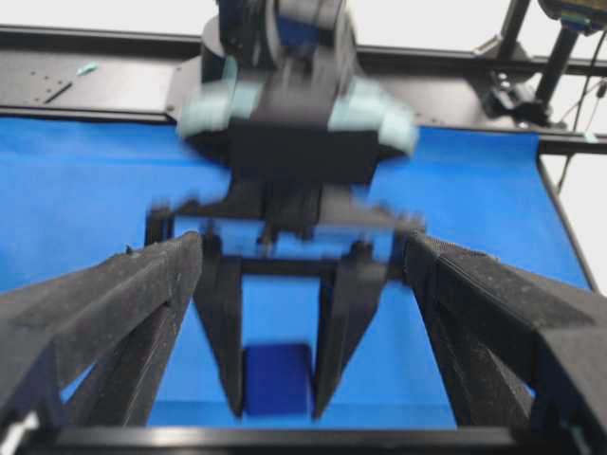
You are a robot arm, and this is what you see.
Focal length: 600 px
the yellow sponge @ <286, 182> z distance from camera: No yellow sponge in this image
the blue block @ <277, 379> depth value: 28 centimetres
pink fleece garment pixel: Can't see any pink fleece garment
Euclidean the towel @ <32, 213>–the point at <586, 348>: Not in frame
